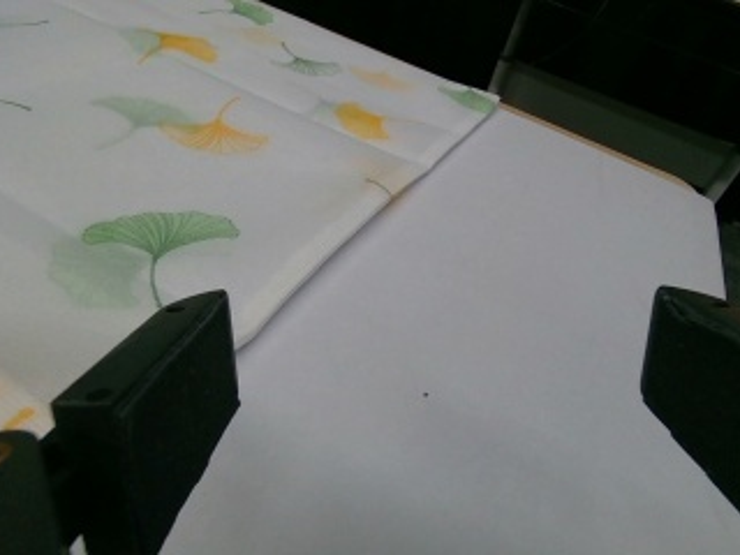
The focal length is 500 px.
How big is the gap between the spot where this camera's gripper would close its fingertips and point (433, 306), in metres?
0.10

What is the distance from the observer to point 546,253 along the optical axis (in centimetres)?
25.8

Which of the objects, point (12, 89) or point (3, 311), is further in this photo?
point (12, 89)

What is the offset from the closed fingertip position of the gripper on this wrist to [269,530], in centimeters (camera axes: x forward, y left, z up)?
(2.0, 4.1, -5.9)

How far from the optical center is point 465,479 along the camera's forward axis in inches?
6.06

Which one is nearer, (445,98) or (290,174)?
(290,174)

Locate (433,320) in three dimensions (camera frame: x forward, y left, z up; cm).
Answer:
(20.3, -2.6, -1.7)

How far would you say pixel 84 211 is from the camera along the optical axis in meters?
0.21

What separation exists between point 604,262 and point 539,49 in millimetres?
1450

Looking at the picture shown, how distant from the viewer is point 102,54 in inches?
12.33

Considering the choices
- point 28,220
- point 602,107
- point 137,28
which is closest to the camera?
point 28,220

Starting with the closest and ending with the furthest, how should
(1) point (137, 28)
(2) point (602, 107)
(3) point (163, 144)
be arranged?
1. (3) point (163, 144)
2. (1) point (137, 28)
3. (2) point (602, 107)

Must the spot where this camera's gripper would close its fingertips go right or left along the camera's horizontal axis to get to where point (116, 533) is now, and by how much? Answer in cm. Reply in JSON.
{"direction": "left", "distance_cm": 4.6}

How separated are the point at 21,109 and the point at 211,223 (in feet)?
0.40

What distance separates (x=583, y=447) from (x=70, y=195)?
0.22 m

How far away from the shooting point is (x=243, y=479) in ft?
0.46

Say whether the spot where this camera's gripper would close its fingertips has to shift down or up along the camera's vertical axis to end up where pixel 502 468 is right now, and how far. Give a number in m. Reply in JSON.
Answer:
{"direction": "down", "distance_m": 0.055}

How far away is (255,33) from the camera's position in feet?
1.30

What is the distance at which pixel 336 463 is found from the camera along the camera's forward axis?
0.15 metres

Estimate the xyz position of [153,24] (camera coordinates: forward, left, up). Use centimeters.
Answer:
(36.3, 15.3, 18.0)

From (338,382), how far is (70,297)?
95 millimetres

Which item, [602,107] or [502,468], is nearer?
[502,468]

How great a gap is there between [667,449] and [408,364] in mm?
101

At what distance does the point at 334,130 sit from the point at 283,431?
0.655 ft

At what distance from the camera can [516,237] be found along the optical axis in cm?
26.3

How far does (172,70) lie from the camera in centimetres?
31.8

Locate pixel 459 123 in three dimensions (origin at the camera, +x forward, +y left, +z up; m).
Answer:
(0.353, -0.063, 0.109)
